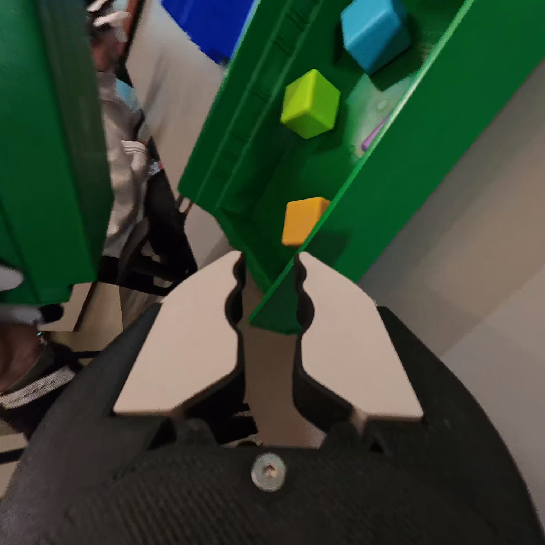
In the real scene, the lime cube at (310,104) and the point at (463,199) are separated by 16.2 cm, point to point.
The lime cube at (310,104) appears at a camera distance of 27.5 cm.
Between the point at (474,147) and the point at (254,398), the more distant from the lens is the point at (254,398).
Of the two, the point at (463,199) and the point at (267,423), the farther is the point at (267,423).
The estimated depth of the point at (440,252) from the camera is 21.2 cm.
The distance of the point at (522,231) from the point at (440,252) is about 4.7 cm.
